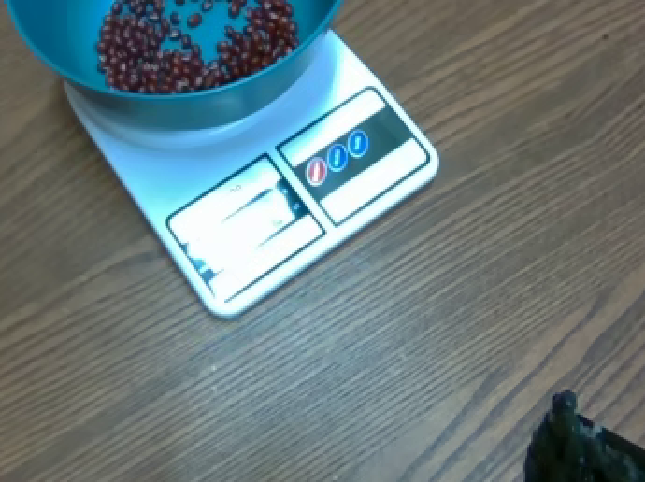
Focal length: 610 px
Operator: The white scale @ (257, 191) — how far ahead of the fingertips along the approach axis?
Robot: 23 centimetres from the fingertips.
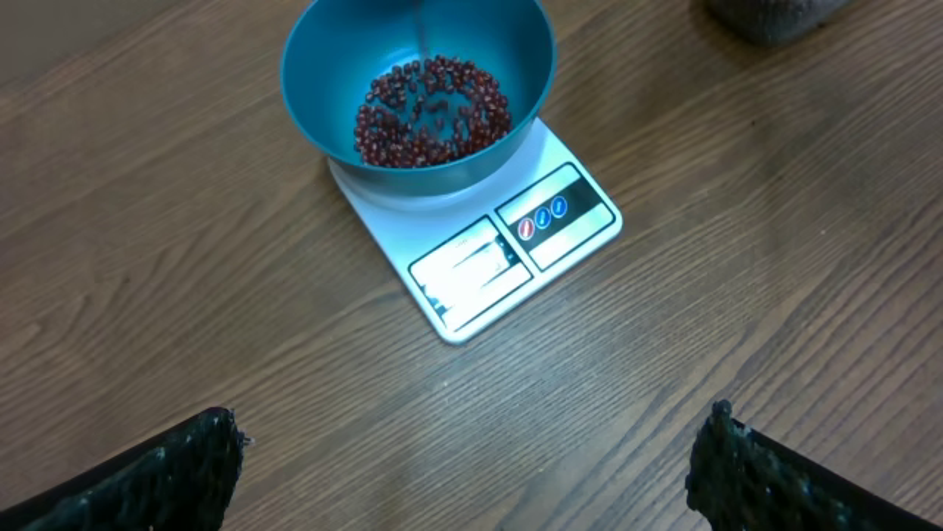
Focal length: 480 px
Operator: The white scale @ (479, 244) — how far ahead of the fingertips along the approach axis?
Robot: 23 centimetres from the fingertips.
